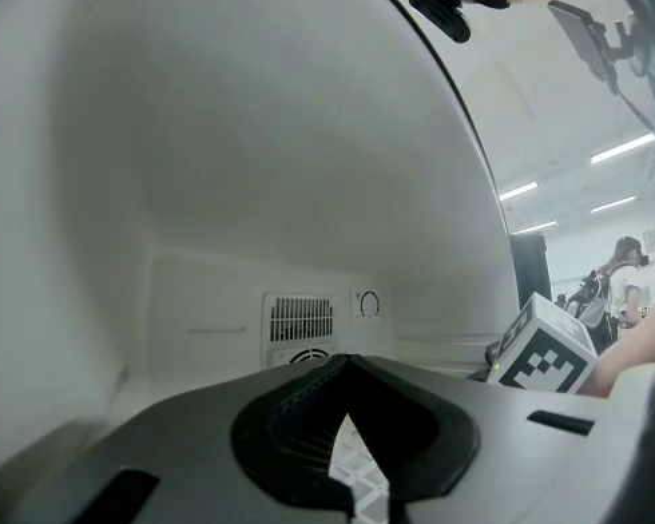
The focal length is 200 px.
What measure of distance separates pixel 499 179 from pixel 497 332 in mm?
3835

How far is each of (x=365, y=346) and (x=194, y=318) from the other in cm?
23.6

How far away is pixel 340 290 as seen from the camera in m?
0.283

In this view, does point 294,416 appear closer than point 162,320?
Yes

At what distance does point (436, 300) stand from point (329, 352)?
17.9 centimetres

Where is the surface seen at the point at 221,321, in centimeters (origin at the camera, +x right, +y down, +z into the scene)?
(-10.2, 5.7, 18.1)

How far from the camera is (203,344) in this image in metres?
0.167

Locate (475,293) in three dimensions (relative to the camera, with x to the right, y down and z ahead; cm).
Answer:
(20.6, 4.6, 24.1)

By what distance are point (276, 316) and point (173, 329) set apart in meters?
0.103

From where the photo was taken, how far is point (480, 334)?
0.740 ft

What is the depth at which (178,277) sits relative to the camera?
16.2 centimetres

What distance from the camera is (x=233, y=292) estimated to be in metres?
0.193

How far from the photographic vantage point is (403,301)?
12.95 inches

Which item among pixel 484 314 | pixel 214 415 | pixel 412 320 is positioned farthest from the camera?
pixel 412 320

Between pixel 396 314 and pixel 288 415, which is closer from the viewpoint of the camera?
pixel 288 415

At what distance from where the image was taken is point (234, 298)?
0.193 m

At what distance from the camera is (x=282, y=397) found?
0.217 ft

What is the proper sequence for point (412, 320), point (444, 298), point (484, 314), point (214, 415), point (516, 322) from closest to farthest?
point (214, 415), point (516, 322), point (484, 314), point (444, 298), point (412, 320)

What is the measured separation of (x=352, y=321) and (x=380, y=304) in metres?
0.071

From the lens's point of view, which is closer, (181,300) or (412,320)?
(181,300)

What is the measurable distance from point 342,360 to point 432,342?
9.60 inches

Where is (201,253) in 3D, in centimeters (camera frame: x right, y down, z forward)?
(-11.9, -0.8, 17.6)

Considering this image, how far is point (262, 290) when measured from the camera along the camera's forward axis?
0.700 feet
